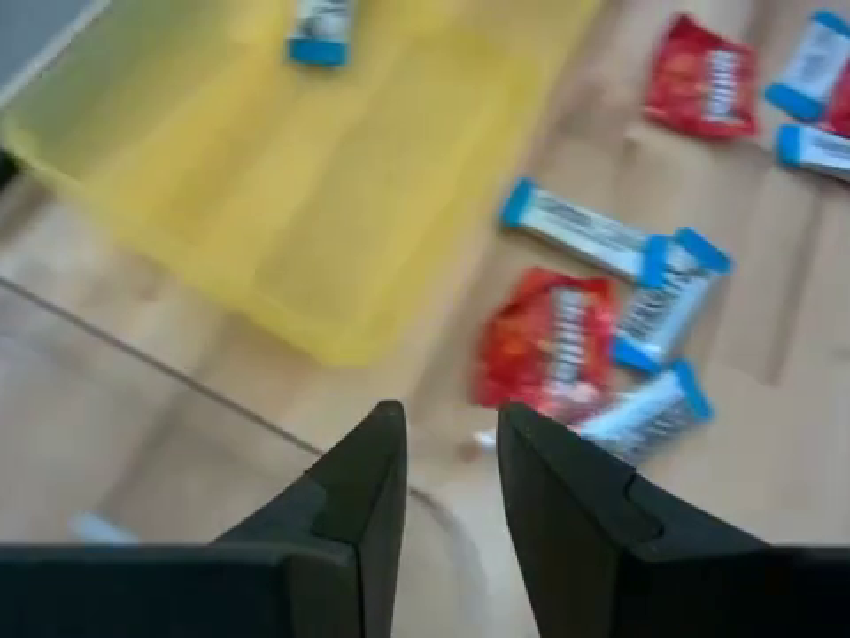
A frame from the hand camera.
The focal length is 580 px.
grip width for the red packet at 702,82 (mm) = 70
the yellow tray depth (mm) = 311
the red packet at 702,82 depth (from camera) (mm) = 367
